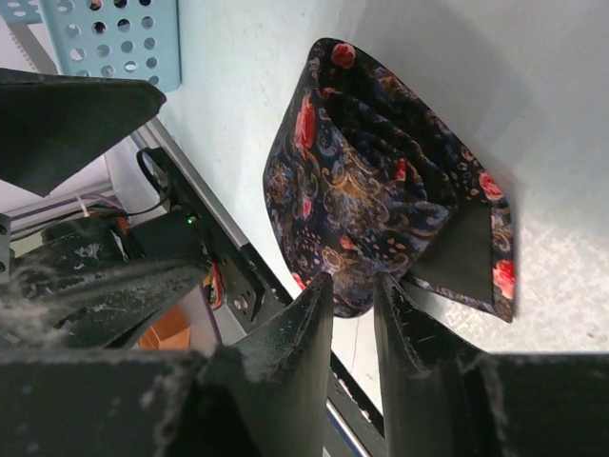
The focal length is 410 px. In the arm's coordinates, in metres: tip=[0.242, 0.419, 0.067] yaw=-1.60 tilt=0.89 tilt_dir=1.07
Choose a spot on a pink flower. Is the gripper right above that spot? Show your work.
Pink flower: at (505, 270)
Spot straight below the gripper: (357, 275)
Error right in the picture ≈ 0.031 m
Error up in the picture ≈ -0.007 m
Picture right, in the arm's axes = (cos(yaw), sin(yaw)) = (cos(-1.60), sin(-1.60)) = (-0.029, -1.000)
Picture up, in the arm's axes = (-sin(yaw), cos(yaw)) = (1.000, -0.029)
Move = error right · picture right + error up · picture up = 0.031 · (-0.029, -1.000) + (-0.007) · (1.000, -0.029) = (-0.008, -0.031) m
Goal = tip + move = (0.242, 0.419) + (-0.008, -0.031) = (0.234, 0.388) m
Distance to move = √((-0.008)² + (-0.031)²) = 0.032 m
Lined up (within 0.02 m)? 0.032 ≥ 0.02, so no
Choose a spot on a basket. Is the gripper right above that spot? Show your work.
Basket: at (113, 35)
Spot straight below the gripper: (357, 275)
Error right in the picture ≈ -0.231 m
Error up in the picture ≈ 0.070 m
Picture right, in the arm's axes = (cos(yaw), sin(yaw)) = (cos(-1.60), sin(-1.60)) = (-0.029, -1.000)
Picture up, in the arm's axes = (-sin(yaw), cos(yaw)) = (1.000, -0.029)
Move = error right · picture right + error up · picture up = -0.231 · (-0.029, -1.000) + 0.070 · (1.000, -0.029) = (0.077, 0.229) m
Goal = tip + move = (0.242, 0.419) + (0.077, 0.229) = (0.319, 0.648) m
Distance to move = √(0.077² + 0.229²) = 0.242 m
Lined up (within 0.02 m)? 0.242 ≥ 0.02, so no
